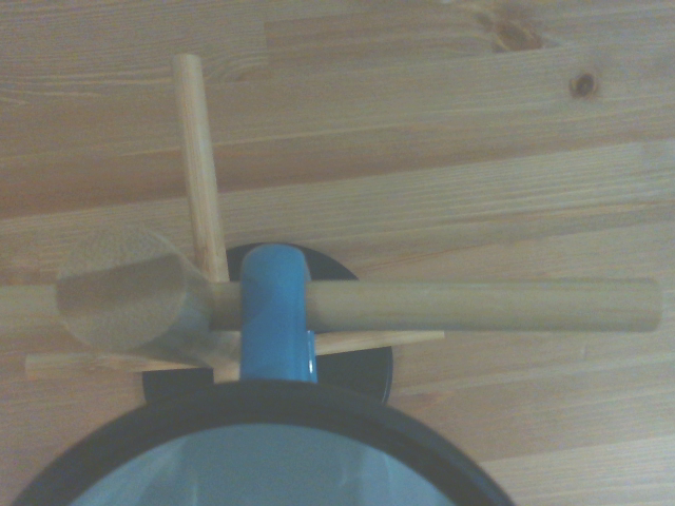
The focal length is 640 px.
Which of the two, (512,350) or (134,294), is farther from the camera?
(512,350)

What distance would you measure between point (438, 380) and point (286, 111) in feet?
0.696

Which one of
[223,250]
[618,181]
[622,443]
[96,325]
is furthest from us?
[618,181]

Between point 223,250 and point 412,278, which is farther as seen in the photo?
point 412,278

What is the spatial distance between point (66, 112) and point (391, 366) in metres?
0.282

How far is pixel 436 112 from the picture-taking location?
1.485 ft

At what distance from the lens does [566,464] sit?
1.326ft

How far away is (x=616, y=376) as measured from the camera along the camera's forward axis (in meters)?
0.417

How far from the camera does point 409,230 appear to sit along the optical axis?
17.09 inches

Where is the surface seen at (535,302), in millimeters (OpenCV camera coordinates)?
(35, 7, 112)

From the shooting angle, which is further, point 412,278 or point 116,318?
point 412,278

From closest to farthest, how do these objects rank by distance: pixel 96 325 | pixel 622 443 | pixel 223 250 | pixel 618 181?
1. pixel 96 325
2. pixel 223 250
3. pixel 622 443
4. pixel 618 181

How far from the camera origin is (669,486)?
40.3 centimetres

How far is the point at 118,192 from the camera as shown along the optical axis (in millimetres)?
434

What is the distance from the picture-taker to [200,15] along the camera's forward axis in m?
0.464

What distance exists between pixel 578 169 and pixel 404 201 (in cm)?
12.4

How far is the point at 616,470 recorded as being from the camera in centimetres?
40.4

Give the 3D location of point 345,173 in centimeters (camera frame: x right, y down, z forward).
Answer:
(0.8, -6.0, 44.1)

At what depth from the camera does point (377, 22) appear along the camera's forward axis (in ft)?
1.530

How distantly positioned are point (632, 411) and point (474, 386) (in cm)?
10.2

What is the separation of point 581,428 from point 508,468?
0.054 m

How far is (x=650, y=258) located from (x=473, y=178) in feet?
0.426

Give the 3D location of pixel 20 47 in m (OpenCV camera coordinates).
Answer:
(-0.222, -0.151, 0.455)
